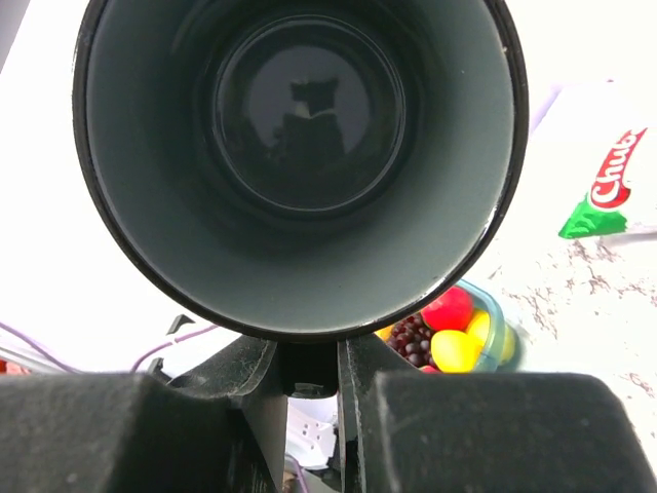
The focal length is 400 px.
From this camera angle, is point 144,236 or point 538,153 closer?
point 144,236

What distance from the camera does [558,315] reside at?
1.819 ft

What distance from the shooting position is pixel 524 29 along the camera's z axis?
0.713 meters

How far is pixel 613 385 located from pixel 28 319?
3.333 feet

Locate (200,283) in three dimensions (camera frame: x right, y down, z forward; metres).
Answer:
(-0.032, 0.009, 0.097)

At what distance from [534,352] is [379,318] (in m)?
0.556

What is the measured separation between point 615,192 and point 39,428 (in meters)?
0.570

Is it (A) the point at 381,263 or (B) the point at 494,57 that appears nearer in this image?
(B) the point at 494,57

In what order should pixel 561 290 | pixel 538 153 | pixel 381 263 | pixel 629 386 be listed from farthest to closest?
pixel 538 153 > pixel 561 290 > pixel 629 386 > pixel 381 263

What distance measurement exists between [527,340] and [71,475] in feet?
2.102

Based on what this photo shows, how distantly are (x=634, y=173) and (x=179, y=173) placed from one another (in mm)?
519

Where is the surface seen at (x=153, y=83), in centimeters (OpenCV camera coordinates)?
(-4.5, -4.2, 10.1)

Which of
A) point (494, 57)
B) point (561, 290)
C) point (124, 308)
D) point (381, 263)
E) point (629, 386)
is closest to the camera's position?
point (494, 57)

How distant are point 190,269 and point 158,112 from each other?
4.3 cm

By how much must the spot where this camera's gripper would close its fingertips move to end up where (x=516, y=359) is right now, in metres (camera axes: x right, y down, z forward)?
(0.274, 0.141, 0.430)

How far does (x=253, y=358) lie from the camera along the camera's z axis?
3.38 inches

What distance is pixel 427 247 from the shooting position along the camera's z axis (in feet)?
0.338

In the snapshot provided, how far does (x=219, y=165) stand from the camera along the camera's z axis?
129 millimetres

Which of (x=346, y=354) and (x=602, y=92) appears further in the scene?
(x=602, y=92)

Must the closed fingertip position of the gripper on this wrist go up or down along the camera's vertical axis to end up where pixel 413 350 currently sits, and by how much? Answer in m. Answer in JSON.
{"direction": "down", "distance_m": 0.151}

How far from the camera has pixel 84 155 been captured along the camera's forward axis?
8.3 centimetres

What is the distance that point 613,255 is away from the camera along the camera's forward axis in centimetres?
52.5

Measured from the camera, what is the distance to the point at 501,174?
9.0 centimetres

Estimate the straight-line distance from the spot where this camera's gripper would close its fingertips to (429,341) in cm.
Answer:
58.4

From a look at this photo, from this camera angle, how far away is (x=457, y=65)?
99 mm

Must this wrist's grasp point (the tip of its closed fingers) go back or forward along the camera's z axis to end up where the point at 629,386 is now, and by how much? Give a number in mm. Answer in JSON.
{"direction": "forward", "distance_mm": 281}

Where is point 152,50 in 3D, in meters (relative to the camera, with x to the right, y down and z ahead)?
(-0.043, -0.048, 0.096)
